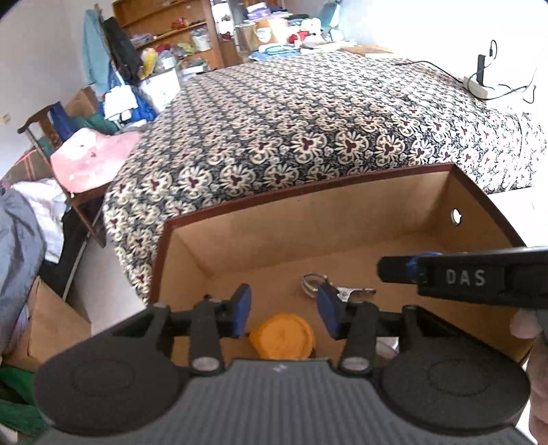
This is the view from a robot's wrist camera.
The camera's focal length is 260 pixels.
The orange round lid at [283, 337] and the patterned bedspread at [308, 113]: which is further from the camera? the patterned bedspread
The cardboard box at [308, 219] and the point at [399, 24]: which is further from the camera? the point at [399, 24]
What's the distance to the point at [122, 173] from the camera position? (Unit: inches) 11.9 in
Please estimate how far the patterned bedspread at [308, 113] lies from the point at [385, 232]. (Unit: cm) 19.4 cm
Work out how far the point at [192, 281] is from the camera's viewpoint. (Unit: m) 0.256 m
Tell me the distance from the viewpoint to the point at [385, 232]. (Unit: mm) 298 mm
